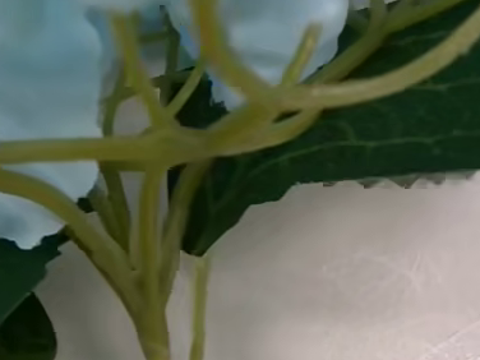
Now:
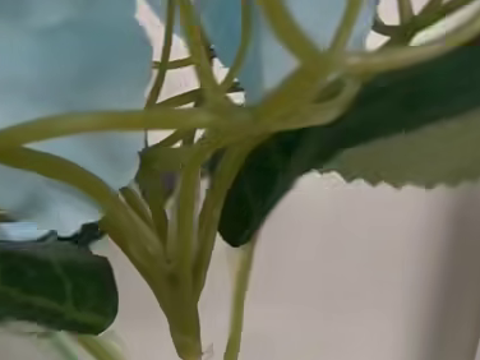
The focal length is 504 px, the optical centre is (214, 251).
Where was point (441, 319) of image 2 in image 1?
out of view
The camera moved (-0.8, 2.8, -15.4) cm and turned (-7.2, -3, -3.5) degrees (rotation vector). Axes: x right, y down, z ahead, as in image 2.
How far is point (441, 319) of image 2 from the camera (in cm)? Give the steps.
Same point in image 1: out of view, so can't triangulate
Depth by eye ≈ 25.5 cm
